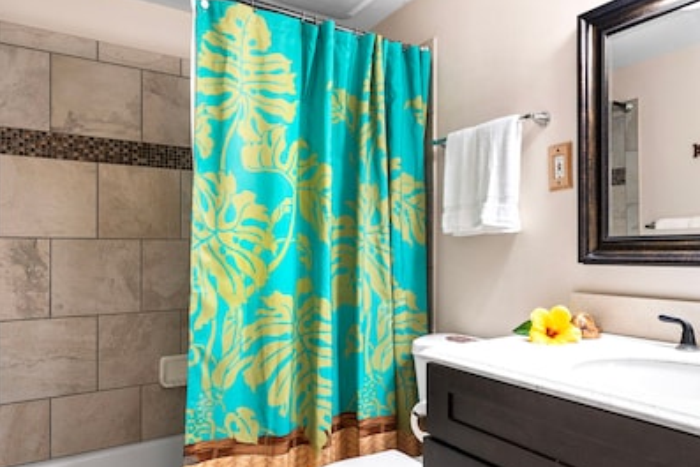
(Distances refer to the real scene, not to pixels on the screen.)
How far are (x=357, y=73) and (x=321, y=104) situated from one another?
0.24 meters

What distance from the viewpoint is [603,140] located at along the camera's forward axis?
146cm

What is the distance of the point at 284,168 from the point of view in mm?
1850

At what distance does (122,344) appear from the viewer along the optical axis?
2344 mm

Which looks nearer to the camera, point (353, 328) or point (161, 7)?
point (353, 328)

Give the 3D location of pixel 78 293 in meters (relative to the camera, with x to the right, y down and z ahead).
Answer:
(-1.08, 0.25, 2.28)

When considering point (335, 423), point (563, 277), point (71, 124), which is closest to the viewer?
point (563, 277)

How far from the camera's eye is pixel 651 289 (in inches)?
52.5

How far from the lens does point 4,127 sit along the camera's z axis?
2.22m

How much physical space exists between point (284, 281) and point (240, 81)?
67 centimetres

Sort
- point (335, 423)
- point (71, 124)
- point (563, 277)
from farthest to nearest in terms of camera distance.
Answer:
1. point (71, 124)
2. point (335, 423)
3. point (563, 277)

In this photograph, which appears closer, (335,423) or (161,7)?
(335,423)

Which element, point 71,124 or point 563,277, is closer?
point 563,277

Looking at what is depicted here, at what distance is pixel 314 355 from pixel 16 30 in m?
1.69

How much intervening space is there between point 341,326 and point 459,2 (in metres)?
1.35

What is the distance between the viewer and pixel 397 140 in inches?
83.6

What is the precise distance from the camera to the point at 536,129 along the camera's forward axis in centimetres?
170

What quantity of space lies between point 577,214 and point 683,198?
311 millimetres

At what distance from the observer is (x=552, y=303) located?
162 centimetres

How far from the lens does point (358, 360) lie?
6.44 ft

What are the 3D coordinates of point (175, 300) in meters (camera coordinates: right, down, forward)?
(-0.76, 0.31, 2.46)

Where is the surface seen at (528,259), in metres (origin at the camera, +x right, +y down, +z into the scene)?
(0.61, 0.09, 1.72)

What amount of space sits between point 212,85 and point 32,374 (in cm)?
134
